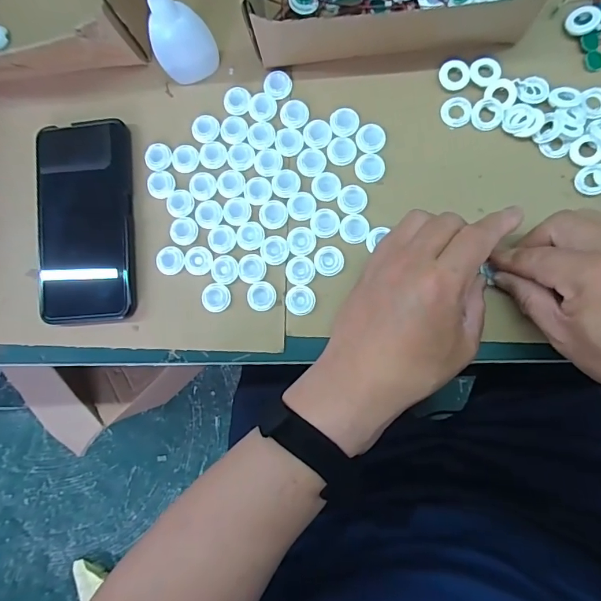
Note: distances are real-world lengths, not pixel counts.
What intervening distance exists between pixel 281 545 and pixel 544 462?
31.3 cm

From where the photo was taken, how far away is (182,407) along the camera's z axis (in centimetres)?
108.8

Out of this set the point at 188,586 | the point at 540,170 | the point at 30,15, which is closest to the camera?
the point at 188,586

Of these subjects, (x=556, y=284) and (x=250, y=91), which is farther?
(x=250, y=91)

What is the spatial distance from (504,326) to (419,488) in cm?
21.4

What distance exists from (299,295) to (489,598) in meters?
0.236

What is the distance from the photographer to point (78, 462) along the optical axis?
3.607ft

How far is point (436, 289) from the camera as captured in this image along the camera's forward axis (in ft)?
0.867

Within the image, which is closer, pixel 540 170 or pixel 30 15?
pixel 540 170

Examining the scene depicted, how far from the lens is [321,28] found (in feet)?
1.010

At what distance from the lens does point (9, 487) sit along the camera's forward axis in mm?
1108

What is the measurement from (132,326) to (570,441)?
0.437 metres

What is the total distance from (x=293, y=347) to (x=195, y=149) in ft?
0.590

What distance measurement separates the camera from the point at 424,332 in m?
0.270

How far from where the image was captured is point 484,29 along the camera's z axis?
0.338 metres

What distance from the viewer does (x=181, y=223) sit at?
354 mm

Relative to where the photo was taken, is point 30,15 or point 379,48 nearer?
point 379,48

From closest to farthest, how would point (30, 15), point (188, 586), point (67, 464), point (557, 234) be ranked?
point (188, 586), point (557, 234), point (30, 15), point (67, 464)

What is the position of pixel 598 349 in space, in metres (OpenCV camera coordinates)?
(0.171, 0.028, 0.252)

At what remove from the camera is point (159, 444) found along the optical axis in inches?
42.61

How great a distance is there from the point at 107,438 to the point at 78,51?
980mm

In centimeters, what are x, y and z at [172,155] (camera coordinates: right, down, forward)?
(-10.5, -12.0, 36.2)

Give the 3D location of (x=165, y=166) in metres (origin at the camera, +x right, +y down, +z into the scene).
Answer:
(-0.111, -0.110, 0.363)
